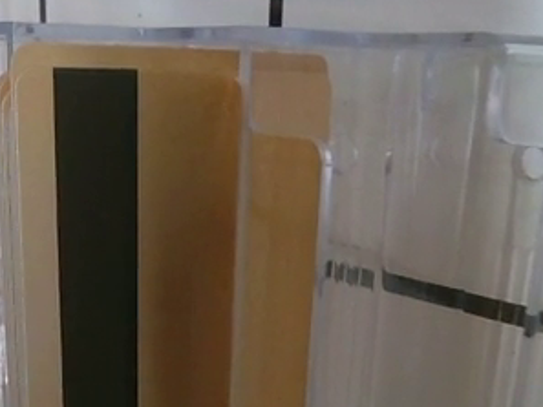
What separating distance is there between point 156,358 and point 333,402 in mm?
55

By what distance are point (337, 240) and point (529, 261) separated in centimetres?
3.8

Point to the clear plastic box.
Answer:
(468, 287)

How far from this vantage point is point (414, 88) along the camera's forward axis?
140mm

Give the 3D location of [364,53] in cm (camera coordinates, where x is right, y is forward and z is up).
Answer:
(1.7, 14.1, 2.8)

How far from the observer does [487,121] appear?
13.2 centimetres

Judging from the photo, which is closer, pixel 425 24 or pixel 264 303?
pixel 264 303

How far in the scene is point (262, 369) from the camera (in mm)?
119

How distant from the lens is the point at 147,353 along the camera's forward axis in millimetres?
108

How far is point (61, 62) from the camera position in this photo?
96 mm

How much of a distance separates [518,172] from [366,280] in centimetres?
3.8

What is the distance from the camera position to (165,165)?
0.342ft

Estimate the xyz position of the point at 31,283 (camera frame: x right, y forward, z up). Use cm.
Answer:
(-3.4, 10.0, -1.1)

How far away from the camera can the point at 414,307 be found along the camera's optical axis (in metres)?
0.145

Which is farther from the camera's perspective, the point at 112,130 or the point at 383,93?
the point at 383,93

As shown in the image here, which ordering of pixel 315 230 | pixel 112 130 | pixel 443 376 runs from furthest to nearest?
pixel 443 376, pixel 315 230, pixel 112 130

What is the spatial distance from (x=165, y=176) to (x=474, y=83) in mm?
60

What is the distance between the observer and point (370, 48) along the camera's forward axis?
0.474ft
